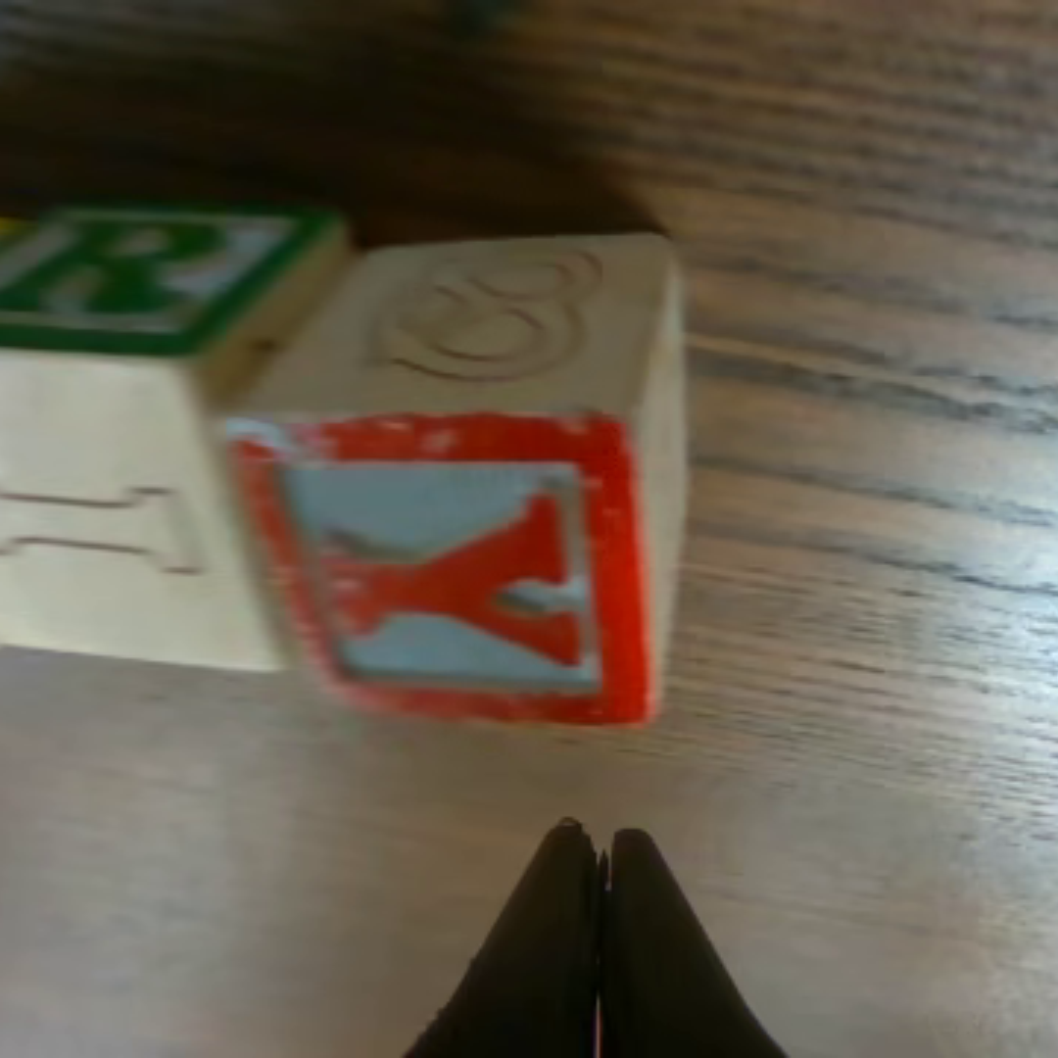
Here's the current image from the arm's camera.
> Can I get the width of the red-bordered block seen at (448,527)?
Around 2.8 cm across.
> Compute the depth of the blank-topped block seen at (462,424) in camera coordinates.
The camera is 6.1 cm from the blank-topped block seen at (462,424).
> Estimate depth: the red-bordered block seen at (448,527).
Roughly 6.6 cm from the viewpoint.
